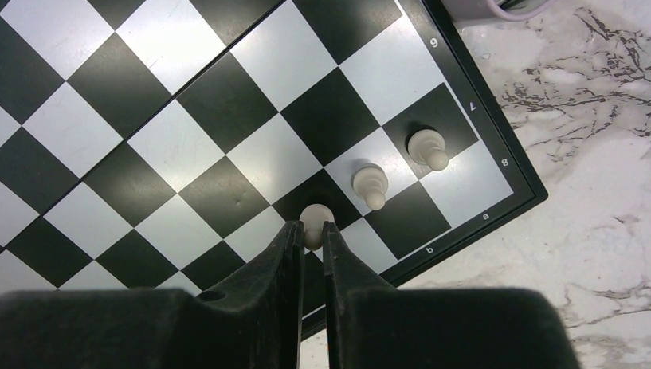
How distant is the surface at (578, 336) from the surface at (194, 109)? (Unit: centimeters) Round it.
26 centimeters.
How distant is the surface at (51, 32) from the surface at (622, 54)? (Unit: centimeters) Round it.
24 centimeters.
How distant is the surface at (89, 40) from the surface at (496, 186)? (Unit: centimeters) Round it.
19 centimeters.
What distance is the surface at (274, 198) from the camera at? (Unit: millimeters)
164 millimeters.
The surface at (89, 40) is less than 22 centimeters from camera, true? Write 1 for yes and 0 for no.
1
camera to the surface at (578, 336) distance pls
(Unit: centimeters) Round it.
22 centimeters.
